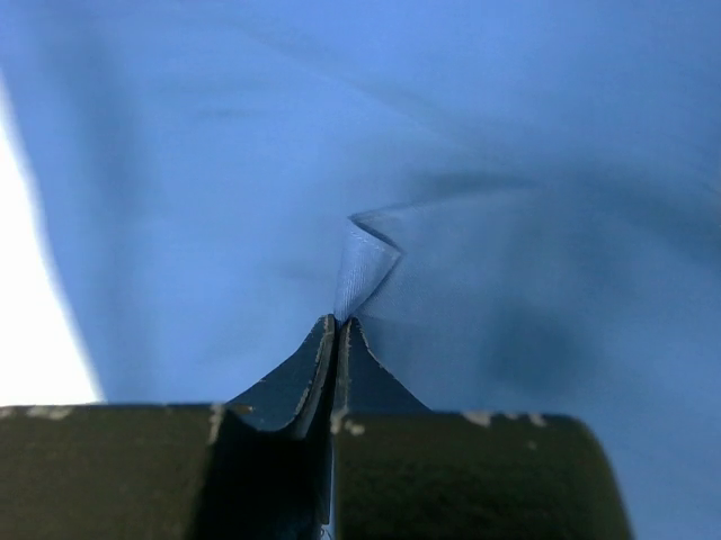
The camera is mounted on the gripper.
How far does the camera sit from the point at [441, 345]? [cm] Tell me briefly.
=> In camera coordinates, the point at [441, 345] has a depth of 19.3cm.
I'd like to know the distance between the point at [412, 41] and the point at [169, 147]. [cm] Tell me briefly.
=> The distance of the point at [412, 41] from the point at [169, 147] is about 12.6cm.
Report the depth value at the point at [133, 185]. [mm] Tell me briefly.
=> The point at [133, 185] appears at a camera distance of 226mm.
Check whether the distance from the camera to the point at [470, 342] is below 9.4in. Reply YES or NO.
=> YES
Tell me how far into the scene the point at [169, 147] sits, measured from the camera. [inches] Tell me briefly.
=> The point at [169, 147] appears at a camera distance of 8.6in.
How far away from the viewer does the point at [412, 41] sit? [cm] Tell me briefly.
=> From the viewpoint of this photo, the point at [412, 41] is 18.0cm away.
